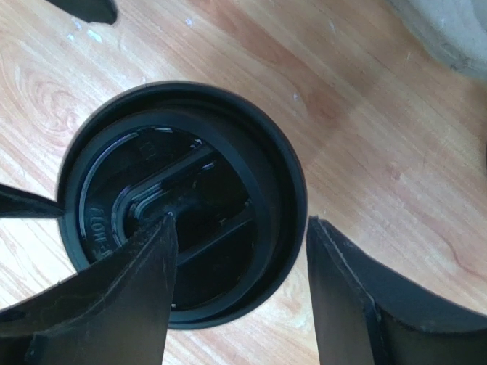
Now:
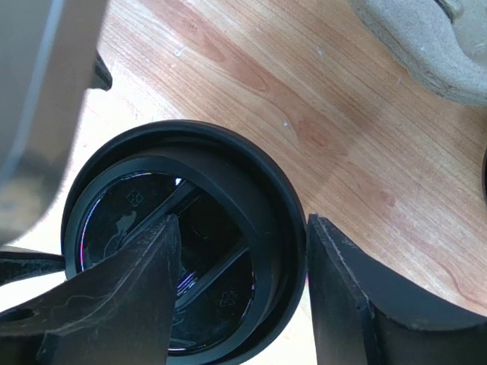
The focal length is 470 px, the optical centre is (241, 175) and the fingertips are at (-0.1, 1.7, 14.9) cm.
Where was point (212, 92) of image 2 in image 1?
[222, 62]
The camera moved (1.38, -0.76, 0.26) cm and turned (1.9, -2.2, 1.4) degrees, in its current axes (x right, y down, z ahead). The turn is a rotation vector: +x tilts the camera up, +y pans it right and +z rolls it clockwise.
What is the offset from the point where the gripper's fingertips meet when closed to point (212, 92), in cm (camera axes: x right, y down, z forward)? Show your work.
Match in image 1: (222, 62)
Lens distortion: small
Corrected for the turn = (222, 62) rotated by (-1.9, 2.2, -1.4) degrees = (238, 79)
Shift in x = 238 - 212 = 26 px
Pixels from centre = 238 - 241 = -3 px
Depth = (focal length * move right - pixels from centre * move ahead) / shift = (470 * 1.38 - (-3) * 0.26) / 26 = (648.6 - (-0.78)) / 26 = 649.38 / 26 = 25.0 cm
Right of the camera = (x - centre x) * depth / focal length = (212 - 241) * 25.0 / 470 = -1.5 cm
Down from the camera = (y - centre y) * depth / focal length = (92 - 175) * 25.0 / 470 = -4.4 cm
Offset = (right, down, depth) - fingertips = (-1.5, -4.4, 25.0) - (-0.1, 1.7, 14.9) = (-1.4, -6.1, 10.1) cm
Is that point where the fingertips would close? no
